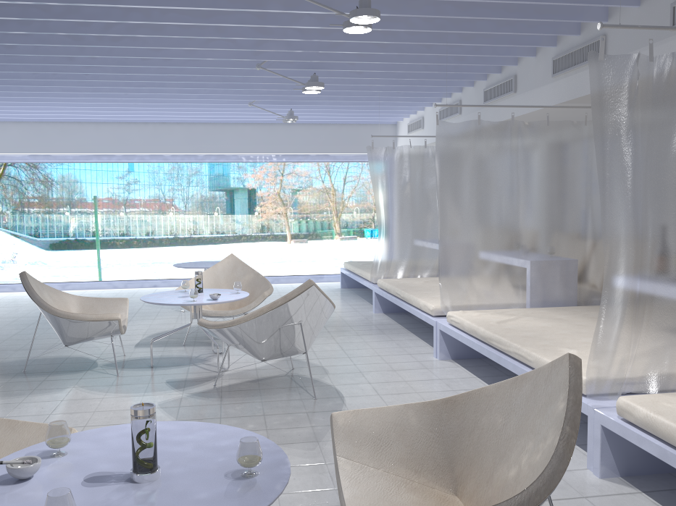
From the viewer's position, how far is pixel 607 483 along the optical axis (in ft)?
9.18

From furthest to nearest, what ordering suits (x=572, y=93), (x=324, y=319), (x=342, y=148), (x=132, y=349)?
1. (x=342, y=148)
2. (x=132, y=349)
3. (x=572, y=93)
4. (x=324, y=319)

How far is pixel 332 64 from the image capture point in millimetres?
5900

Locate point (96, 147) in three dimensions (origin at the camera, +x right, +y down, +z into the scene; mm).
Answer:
(-3498, -1533, 9267)

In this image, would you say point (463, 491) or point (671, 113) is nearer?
point (463, 491)

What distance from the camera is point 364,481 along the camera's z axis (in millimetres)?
2120

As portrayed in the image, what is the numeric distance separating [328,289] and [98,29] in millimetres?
5356

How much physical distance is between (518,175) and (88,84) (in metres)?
4.38

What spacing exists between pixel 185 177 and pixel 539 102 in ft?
23.8

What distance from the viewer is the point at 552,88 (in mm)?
5230

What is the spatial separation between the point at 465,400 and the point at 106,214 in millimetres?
9908

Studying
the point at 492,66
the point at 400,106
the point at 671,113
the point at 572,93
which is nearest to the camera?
the point at 671,113

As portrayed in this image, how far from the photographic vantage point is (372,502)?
6.57ft

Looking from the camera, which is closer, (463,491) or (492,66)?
(463,491)

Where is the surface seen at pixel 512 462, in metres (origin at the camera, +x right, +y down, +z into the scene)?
(0.53, 0.64, 1.96)

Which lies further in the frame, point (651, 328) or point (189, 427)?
point (651, 328)

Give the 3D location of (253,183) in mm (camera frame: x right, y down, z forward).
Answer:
(-1500, -1240, 11445)

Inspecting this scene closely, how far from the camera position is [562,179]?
5151 mm

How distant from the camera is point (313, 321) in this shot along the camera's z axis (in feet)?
13.8

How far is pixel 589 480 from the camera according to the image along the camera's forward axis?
2.84m

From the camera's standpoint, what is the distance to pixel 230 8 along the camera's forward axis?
4.03 m

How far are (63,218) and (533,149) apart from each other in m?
8.57

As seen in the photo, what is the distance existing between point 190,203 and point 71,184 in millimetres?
2010
